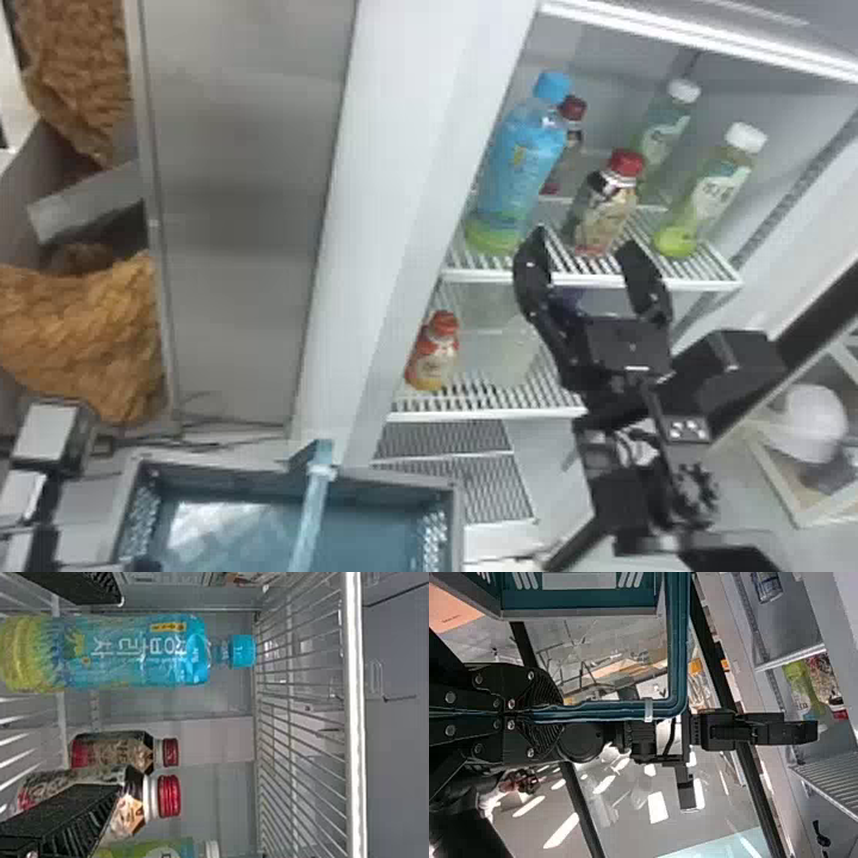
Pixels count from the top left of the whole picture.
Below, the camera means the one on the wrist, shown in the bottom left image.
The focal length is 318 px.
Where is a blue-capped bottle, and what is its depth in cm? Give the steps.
Pixel: (122, 653)
Endpoints: (123, 615), (125, 685)
Size in the image = sqrt((125 - 123)^2 + (685 - 615)^2) = 70 px
True size ≈ 5.9 cm
Depth = focal length * true size / size in the image = 318 * 5.9 / 70 = 26.8 cm
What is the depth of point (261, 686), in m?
0.546
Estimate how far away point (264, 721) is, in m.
0.537
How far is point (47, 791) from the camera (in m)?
0.253
